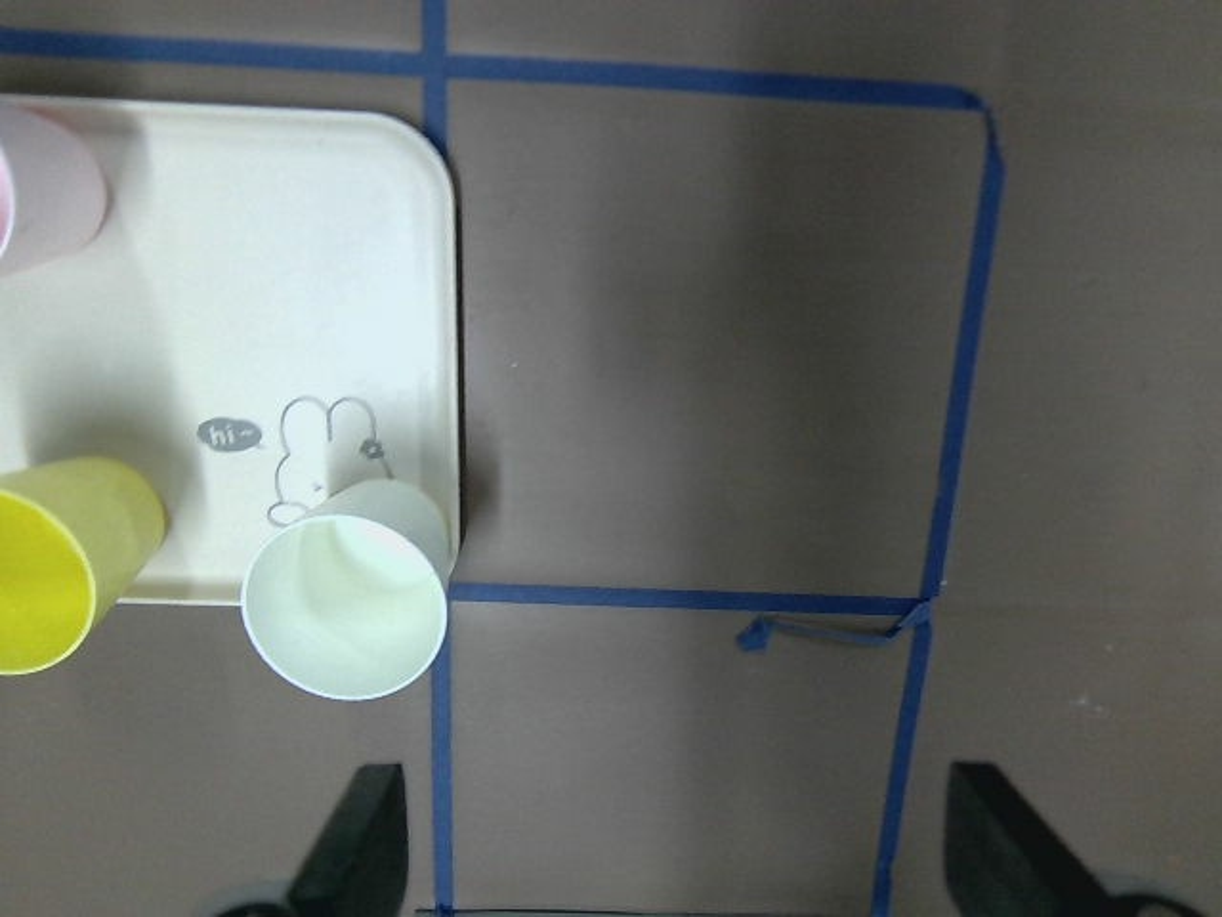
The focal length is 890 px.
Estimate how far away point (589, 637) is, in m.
0.439
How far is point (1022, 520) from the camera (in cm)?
43.1
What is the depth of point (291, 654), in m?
0.352
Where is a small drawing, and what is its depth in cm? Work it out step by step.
Position in the image: (226, 434)
Endpoints: (197, 434), (260, 434)
Span in pixels = 260 - 197 = 63 px
True span ~ 2.8 cm
Depth = focal length * true span / span in pixels = 890 * 2.8 / 63 = 39.6 cm
